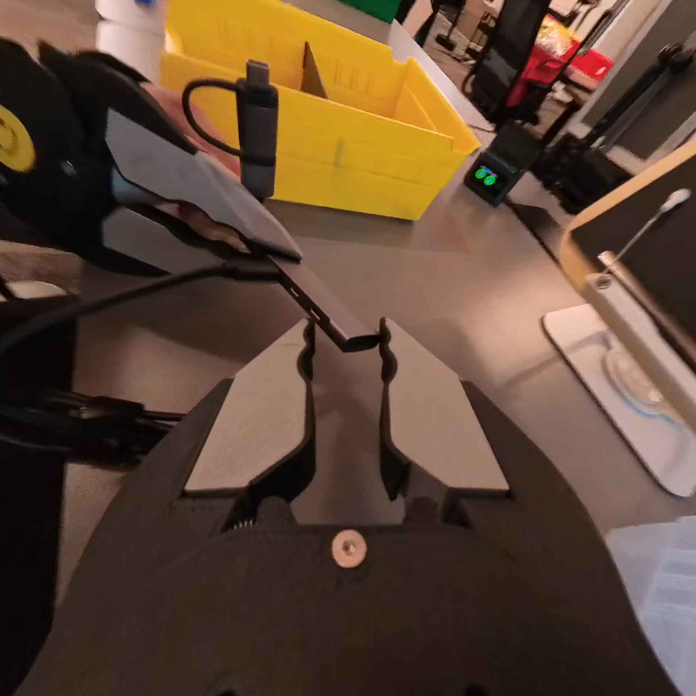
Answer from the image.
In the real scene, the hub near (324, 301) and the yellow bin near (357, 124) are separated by 0.209 metres, point to point.
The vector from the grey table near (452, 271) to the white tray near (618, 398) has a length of 0.240 metres.
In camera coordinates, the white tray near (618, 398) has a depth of 0.338 metres.
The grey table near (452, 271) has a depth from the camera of 0.358 metres.
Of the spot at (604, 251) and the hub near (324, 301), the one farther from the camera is the spot at (604, 251).
